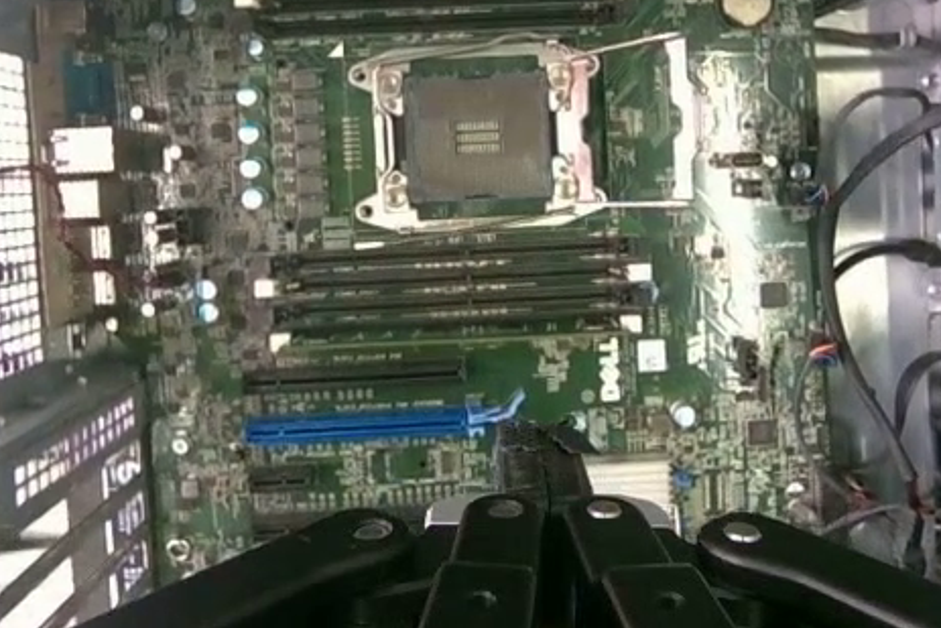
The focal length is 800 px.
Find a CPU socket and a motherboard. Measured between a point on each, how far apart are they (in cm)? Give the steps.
CPU socket: pixel (480, 141), depth: about 32.8 cm
Motherboard: pixel (458, 177), depth: about 32.9 cm
Difference in the image plane: about 1.8 cm
Depth difference = 32.9 - 32.8 = 0.1 cm
Total distance = sqrt(difference in the image plane^2 + depth difference^2) = sqrt(1.8^2 + 0.1^2) = 1.8 cm
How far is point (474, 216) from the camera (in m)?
0.33
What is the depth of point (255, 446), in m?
0.33
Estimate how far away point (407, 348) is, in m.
0.33
